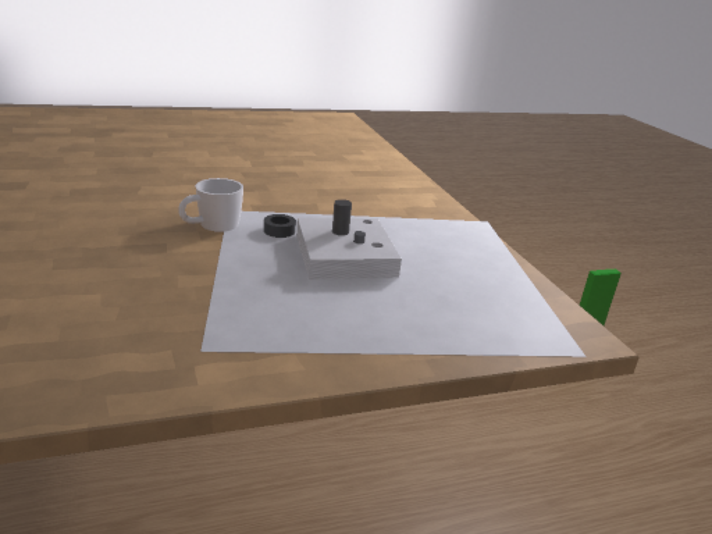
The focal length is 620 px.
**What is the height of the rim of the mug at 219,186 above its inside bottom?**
0.062 m

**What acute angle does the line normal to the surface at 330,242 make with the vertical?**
0°

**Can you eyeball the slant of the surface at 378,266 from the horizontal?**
87°

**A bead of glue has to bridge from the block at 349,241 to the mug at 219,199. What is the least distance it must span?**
0.092 m

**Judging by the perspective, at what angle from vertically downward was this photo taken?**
63°

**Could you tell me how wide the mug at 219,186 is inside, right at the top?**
0.067 m

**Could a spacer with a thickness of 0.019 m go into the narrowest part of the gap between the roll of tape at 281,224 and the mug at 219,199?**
yes

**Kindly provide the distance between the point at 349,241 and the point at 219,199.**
0.212 m

